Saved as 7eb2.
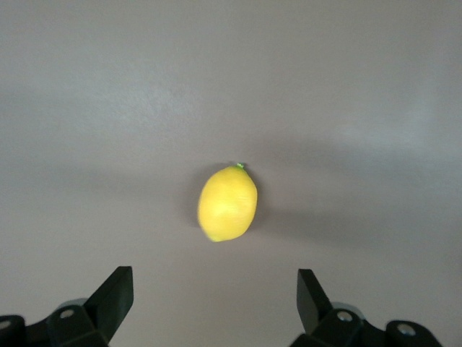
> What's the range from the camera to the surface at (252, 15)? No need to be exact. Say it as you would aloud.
Three hundred seven millimetres.
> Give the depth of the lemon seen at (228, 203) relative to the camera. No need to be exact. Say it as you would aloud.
Three hundred two millimetres.
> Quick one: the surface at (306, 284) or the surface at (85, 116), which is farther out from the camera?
The surface at (85, 116).
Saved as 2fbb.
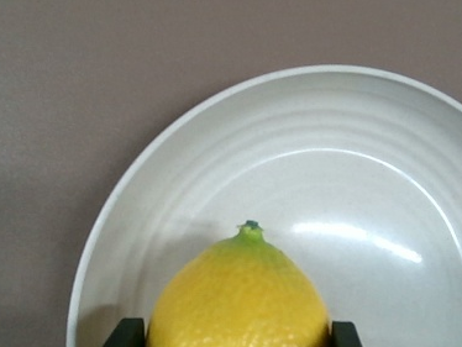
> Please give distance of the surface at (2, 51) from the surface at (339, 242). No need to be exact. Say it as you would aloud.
One hundred forty-nine millimetres.
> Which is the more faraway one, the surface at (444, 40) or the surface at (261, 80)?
The surface at (444, 40).
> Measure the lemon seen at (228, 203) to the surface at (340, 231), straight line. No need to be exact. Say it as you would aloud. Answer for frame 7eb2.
One hundred fifty-six millimetres.
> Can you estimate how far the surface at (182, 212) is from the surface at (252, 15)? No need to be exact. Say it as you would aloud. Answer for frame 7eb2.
Two hundred forty-two millimetres.
